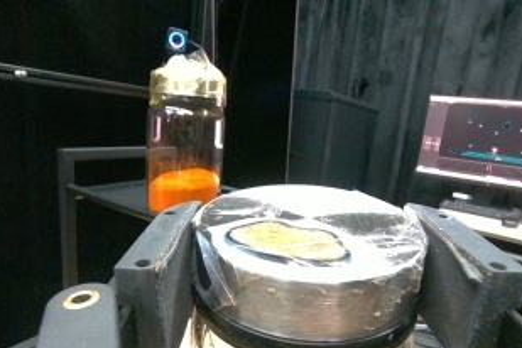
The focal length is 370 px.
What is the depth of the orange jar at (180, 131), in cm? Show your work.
Actual size ~ 5.5 cm
Opposite edges: (147, 131), (223, 131)
Apparent size = 223 - 147 = 76 px
Depth = focal length * actual size / apparent size = 370 * 5.5 / 76 = 26.8 cm
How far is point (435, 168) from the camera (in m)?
1.961
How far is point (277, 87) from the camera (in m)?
1.317
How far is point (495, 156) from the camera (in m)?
1.811
